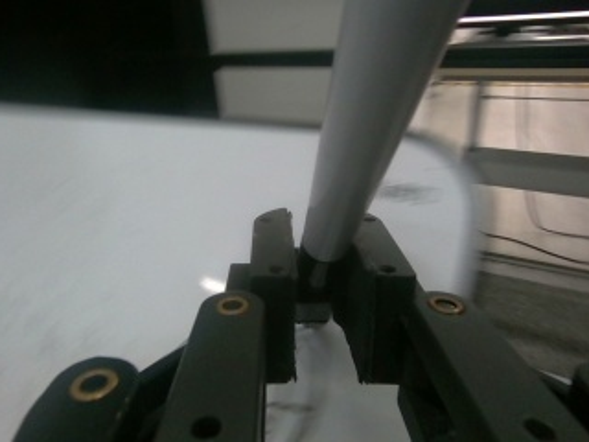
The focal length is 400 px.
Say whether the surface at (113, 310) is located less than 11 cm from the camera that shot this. Nope.
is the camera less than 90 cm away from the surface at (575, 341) Nope.
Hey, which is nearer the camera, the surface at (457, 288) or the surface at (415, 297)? The surface at (415, 297).
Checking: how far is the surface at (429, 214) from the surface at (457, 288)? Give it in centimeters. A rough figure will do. 2 cm or so.
